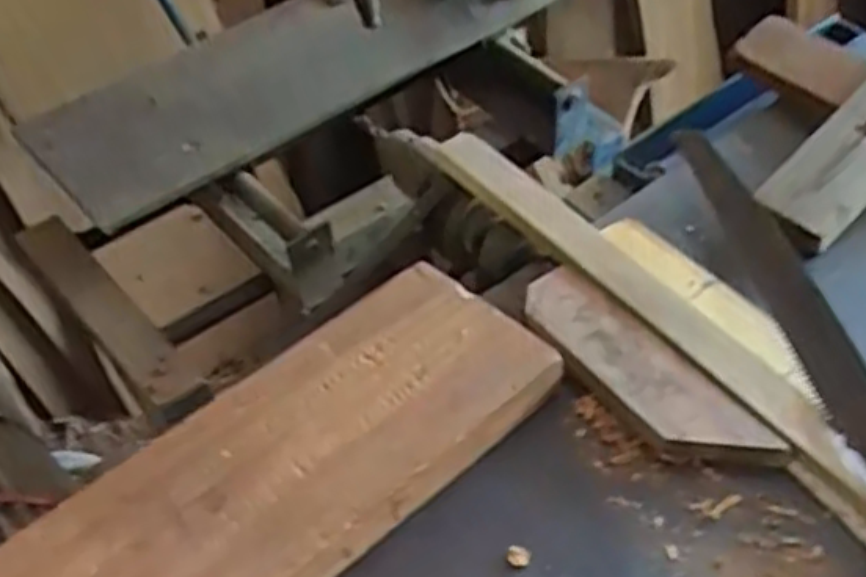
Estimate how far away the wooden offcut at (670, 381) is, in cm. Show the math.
Opposite edges: (542, 275), (776, 466)
Real span ≈ 21.4 cm
Apparent span = √((776 − 542)² + (466 − 275)²) = 302 px
Focal length ≈ 950 px
Distance = focal length × real span ÷ apparent span = 950 × 21.4 ÷ 302 = 67.3 cm
